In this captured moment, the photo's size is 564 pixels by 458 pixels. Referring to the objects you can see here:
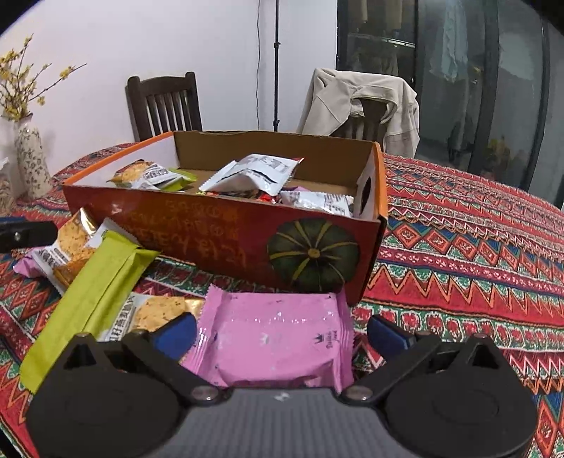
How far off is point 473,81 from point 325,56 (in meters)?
1.32

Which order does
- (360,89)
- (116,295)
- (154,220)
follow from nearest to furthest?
(116,295) < (154,220) < (360,89)

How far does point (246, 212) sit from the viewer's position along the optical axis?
15.6 cm

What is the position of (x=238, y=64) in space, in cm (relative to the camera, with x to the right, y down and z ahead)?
(-25.9, -112.3, 123.4)

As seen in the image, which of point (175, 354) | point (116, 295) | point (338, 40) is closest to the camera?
point (175, 354)

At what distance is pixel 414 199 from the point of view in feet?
1.09

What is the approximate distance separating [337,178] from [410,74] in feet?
6.03

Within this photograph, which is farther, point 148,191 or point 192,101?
point 192,101

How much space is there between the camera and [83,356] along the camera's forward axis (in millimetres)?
66

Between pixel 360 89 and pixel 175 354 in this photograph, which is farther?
pixel 360 89

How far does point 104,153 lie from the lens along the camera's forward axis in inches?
23.20

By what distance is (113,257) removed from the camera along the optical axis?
0.539ft

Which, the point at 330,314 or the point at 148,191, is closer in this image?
the point at 330,314

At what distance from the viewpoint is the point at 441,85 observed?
1.55 meters

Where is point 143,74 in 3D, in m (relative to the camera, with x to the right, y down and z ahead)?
(-0.508, -0.661, 0.689)

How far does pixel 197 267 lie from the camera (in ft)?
0.69

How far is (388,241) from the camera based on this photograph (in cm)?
24.6

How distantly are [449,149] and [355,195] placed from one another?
2130 mm

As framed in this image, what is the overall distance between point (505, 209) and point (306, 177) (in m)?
0.37

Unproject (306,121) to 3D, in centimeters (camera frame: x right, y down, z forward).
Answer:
(11.1, -61.4, 109.7)

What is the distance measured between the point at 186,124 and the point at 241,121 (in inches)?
21.35

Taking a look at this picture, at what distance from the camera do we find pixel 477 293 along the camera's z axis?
18.4cm

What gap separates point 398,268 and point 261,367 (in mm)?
156
